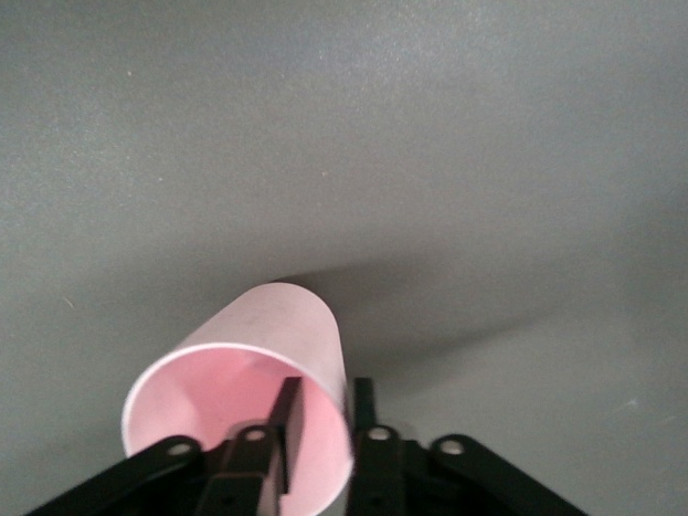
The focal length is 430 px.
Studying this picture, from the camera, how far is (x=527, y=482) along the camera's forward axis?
0.096m

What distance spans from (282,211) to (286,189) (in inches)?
0.42

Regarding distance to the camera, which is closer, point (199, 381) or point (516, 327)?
point (199, 381)

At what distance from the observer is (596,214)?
0.681ft

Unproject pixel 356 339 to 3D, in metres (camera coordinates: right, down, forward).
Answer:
(0.006, 0.042, 0.222)

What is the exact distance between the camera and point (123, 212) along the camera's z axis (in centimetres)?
20.3

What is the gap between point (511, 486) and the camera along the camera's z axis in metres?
0.095

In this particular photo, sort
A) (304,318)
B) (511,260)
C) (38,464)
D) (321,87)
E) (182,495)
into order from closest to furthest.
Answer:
(182,495) < (304,318) < (321,87) < (511,260) < (38,464)

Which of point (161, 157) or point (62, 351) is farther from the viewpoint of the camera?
point (62, 351)

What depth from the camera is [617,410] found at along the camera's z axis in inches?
9.29

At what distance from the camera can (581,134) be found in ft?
0.648

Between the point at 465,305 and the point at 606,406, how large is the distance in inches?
4.09

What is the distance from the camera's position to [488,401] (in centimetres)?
23.3

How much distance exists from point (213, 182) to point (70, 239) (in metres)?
0.076

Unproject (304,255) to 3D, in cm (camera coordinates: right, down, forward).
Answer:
(-1.9, -0.1, 21.0)

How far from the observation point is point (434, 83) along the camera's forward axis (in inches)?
7.52

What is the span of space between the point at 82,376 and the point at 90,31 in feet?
0.550

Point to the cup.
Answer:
(266, 357)
